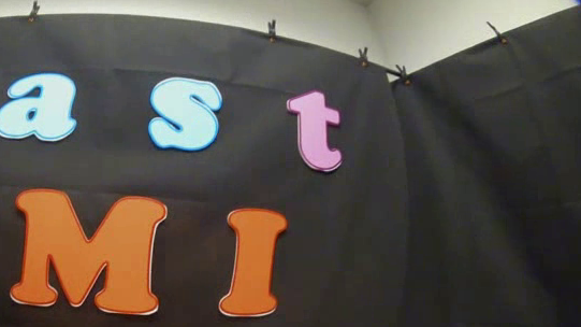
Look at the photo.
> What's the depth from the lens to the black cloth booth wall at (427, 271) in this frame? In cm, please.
103.2 cm.
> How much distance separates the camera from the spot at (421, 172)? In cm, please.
117.9 cm.
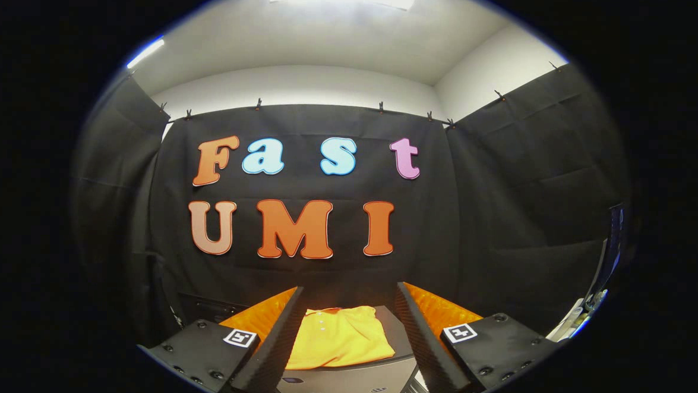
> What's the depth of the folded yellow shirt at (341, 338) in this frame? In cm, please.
34.2 cm.
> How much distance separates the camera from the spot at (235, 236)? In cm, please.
83.8 cm.
